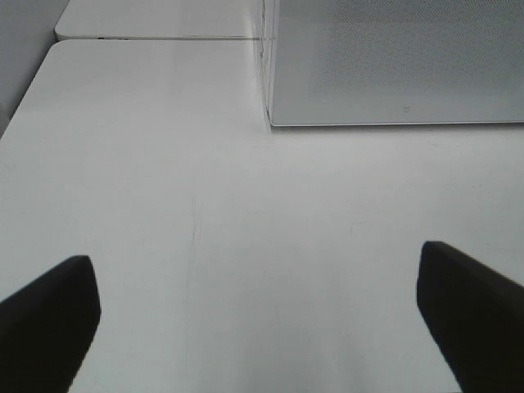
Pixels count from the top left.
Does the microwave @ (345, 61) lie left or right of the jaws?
Right, no doubt.
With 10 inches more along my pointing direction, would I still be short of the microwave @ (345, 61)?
Yes
